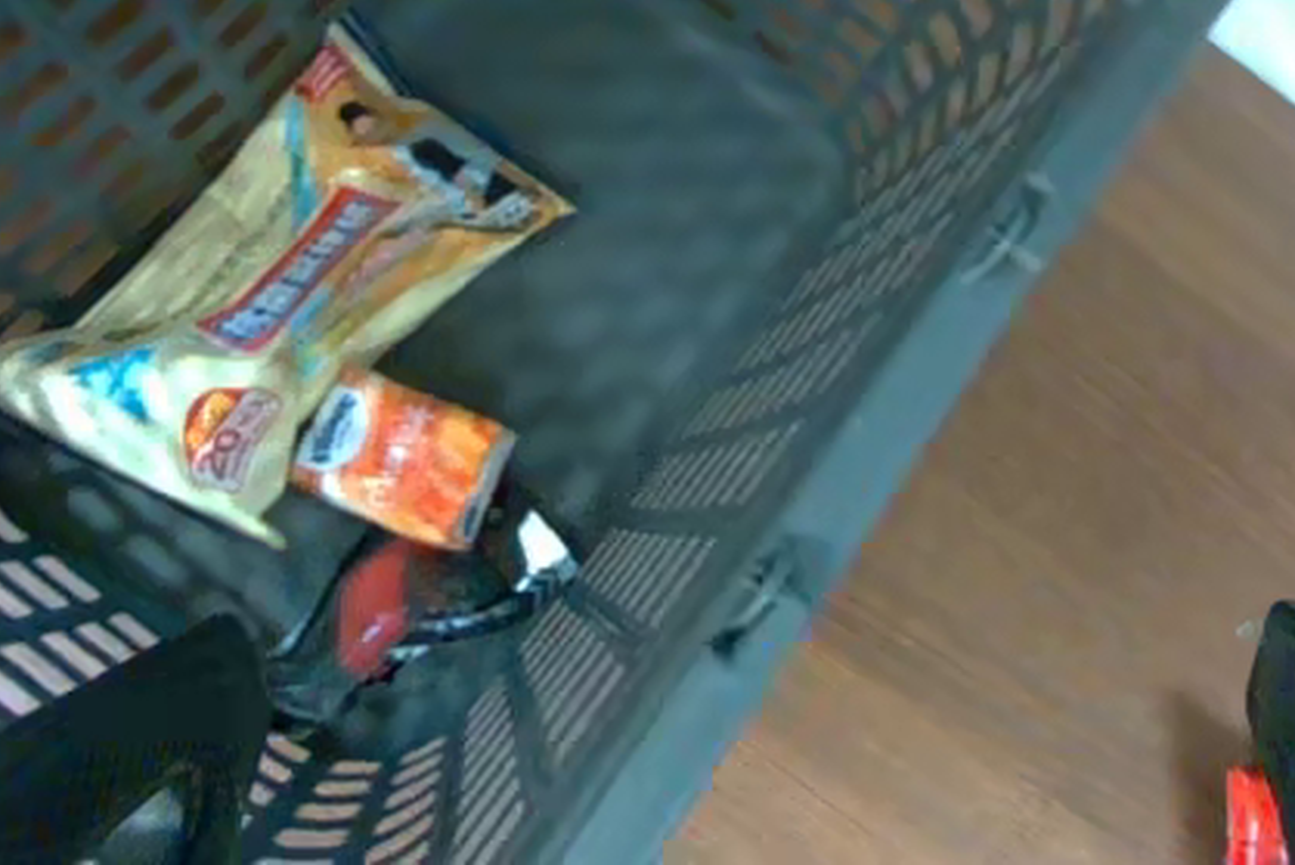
what length is the small orange pack
[cm] A rough figure will do. Reply in plain English.
It's about 7cm long.

For my lab report, what is the width of the small orange pack? [cm] A rough figure will do. Reply in plain English.
5cm

Say which is more distant from the camera: the small orange pack or the basket. Reply in plain English.
It would be the small orange pack.

depth from camera for the yellow bag
[cm] A rough figure will do. Reply in plain English.
38cm, roughly.

